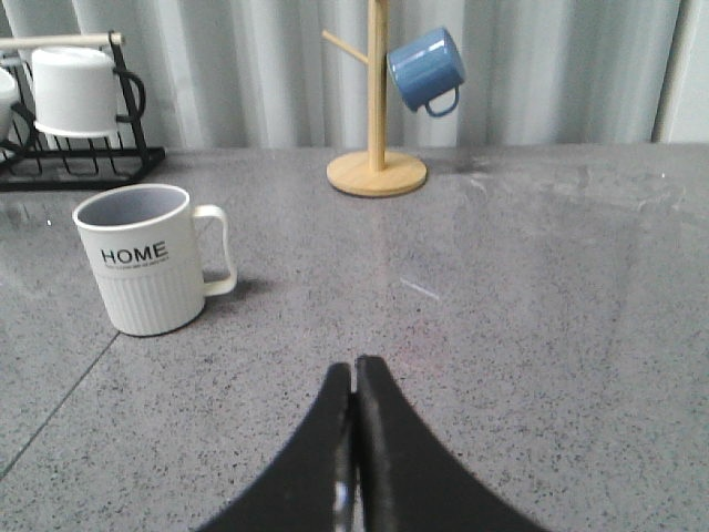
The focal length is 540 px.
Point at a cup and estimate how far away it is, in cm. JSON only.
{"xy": [136, 227], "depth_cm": 38.0}
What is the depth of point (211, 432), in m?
0.34
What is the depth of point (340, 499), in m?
0.07
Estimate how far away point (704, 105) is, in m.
0.73
